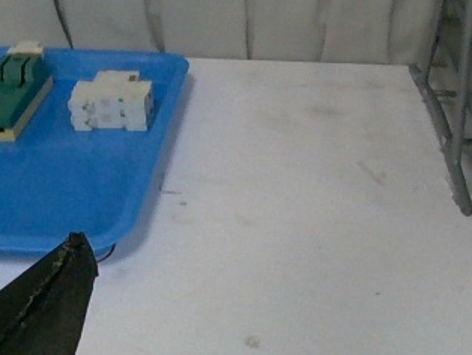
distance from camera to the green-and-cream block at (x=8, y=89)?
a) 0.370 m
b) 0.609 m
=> b) 0.609 m
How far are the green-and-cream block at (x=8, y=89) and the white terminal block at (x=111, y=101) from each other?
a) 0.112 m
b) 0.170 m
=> a) 0.112 m
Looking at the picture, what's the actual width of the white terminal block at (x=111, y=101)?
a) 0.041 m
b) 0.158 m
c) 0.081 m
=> c) 0.081 m
